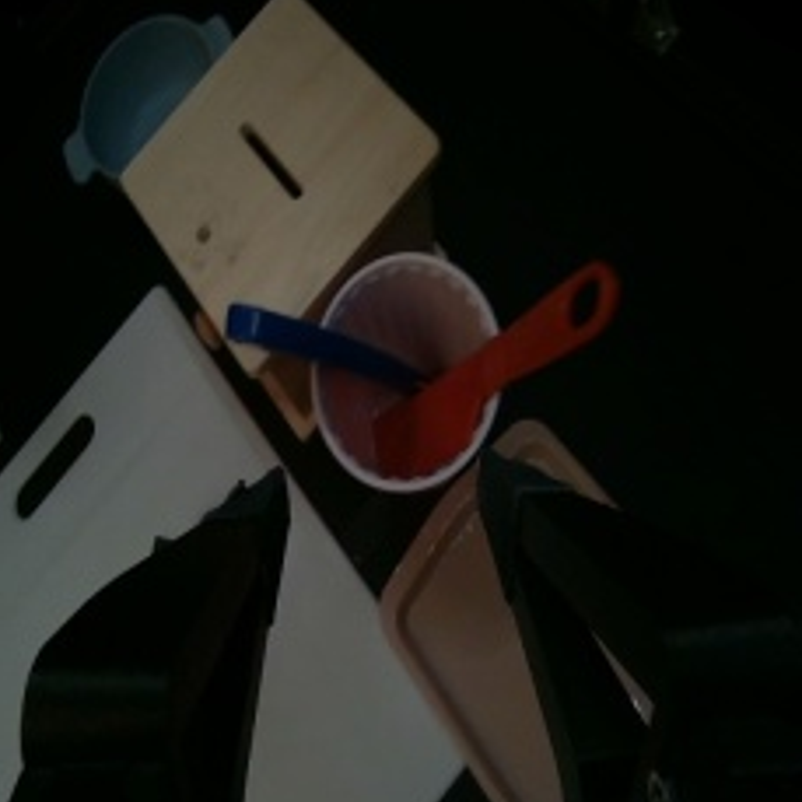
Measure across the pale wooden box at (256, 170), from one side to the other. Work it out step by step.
Physical size ~ 14.9 cm
Edges: (187, 99), (353, 270)
Size in the image = sqrt((353 - 187)**2 + (270 - 99)**2) = 238 px
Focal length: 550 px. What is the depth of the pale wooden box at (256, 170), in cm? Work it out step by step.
Depth = focal length * physical size / size in the image = 550 * 14.9 / 238 = 34.4 cm
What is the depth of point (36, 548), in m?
0.414
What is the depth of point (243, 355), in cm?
31.8
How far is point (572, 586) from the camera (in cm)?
9.6
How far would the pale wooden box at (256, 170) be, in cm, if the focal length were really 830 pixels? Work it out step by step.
Depth = focal length * physical size / size in the image = 830 * 14.9 / 238 = 52.0 cm
